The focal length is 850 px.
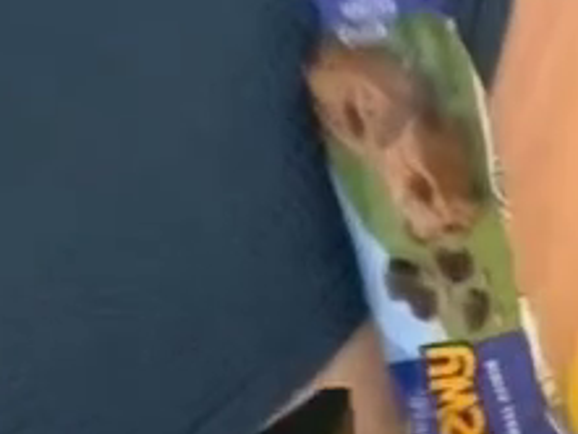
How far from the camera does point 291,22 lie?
0.208 m

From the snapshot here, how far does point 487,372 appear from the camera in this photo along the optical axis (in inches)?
6.70

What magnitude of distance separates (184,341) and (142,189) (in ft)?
0.114

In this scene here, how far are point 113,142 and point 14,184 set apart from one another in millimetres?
22

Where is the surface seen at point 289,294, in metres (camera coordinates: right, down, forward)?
(0.001, 0.017, 0.193)

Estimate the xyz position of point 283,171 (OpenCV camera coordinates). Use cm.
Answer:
(0.0, -1.0, 20.0)

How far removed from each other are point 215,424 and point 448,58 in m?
0.094

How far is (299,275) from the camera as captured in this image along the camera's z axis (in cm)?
19.4

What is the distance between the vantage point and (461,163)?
7.10 inches

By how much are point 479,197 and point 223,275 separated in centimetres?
5.9

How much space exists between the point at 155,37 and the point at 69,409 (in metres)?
0.085

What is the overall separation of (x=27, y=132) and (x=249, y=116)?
0.048 meters

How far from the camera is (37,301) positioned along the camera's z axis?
18.8 centimetres

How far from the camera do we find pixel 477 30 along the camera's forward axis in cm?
21.2

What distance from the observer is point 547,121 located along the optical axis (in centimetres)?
21.0

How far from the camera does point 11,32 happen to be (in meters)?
0.201

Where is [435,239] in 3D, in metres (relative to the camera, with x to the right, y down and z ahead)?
(0.031, 0.005, 0.176)

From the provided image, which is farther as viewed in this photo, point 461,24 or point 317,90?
point 461,24

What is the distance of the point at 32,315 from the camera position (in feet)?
0.614
